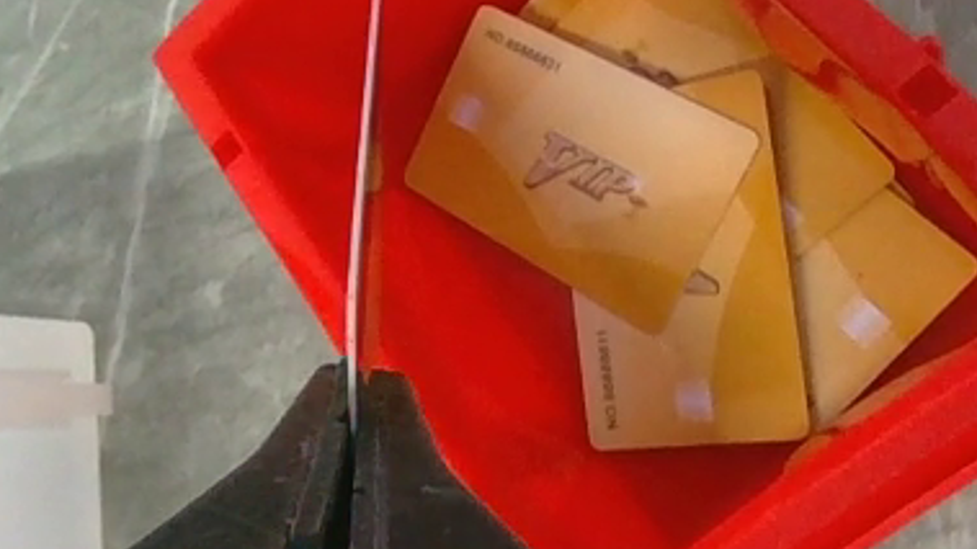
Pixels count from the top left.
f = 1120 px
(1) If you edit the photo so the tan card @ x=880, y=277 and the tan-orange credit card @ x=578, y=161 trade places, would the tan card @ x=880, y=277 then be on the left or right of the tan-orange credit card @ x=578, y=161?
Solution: left
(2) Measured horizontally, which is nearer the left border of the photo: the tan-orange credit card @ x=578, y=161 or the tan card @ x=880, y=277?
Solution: the tan-orange credit card
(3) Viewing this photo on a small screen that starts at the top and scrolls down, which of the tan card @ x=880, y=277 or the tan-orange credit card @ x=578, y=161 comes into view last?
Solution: the tan card
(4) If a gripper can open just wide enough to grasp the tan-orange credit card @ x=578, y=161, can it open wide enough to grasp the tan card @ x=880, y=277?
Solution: yes
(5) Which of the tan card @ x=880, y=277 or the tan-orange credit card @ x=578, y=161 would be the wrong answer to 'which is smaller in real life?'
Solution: the tan-orange credit card
